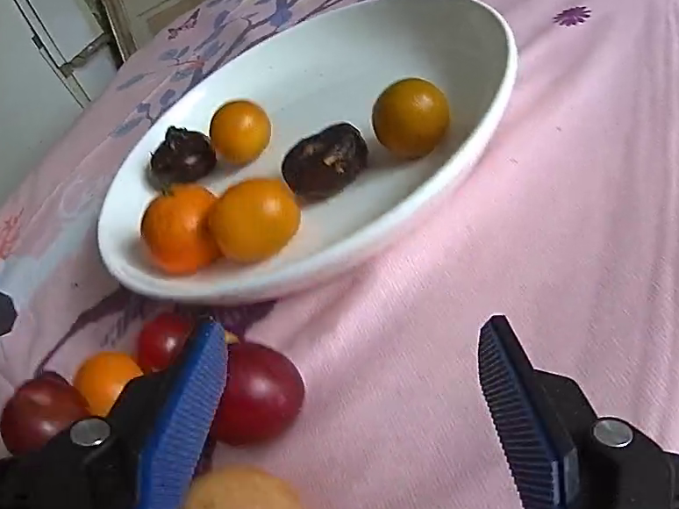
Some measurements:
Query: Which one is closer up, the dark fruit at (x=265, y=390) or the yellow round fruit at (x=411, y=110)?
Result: the dark fruit
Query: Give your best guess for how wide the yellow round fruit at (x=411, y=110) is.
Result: 37 mm
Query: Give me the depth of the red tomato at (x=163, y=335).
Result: 217 mm
